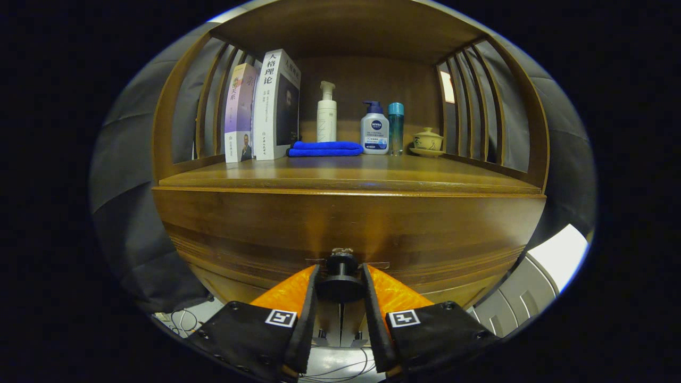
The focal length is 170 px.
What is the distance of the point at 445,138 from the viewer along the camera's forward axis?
39.3 centimetres

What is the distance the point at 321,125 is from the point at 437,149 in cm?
26.9

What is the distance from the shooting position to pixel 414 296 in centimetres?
8.6

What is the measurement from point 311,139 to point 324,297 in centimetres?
42.0

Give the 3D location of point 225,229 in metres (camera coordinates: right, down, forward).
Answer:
(-0.121, 0.036, 0.143)

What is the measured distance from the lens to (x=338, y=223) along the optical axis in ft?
0.441

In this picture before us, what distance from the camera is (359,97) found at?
0.393 metres

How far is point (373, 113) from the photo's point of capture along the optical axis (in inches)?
12.69

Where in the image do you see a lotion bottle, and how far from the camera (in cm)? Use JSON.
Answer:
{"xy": [374, 130], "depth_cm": 33.2}

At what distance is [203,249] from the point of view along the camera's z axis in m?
0.157

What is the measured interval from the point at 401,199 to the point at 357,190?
35mm

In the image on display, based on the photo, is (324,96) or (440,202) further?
(324,96)

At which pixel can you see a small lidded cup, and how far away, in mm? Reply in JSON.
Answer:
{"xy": [428, 141], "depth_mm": 346}

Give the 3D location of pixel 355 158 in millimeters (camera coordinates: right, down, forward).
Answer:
(17, -73, 269)

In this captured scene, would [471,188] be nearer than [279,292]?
No

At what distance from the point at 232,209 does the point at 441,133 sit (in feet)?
1.683

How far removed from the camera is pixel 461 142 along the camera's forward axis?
1.067 ft

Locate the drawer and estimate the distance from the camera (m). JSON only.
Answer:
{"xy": [346, 229], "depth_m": 0.136}

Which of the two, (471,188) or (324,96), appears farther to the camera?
(324,96)

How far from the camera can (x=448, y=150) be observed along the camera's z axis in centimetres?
39.5

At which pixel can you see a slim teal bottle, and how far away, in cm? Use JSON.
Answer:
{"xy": [396, 127], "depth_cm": 33.9}

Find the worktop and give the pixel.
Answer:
(372, 173)

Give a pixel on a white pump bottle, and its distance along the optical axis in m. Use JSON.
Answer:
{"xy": [326, 114], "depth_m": 0.324}
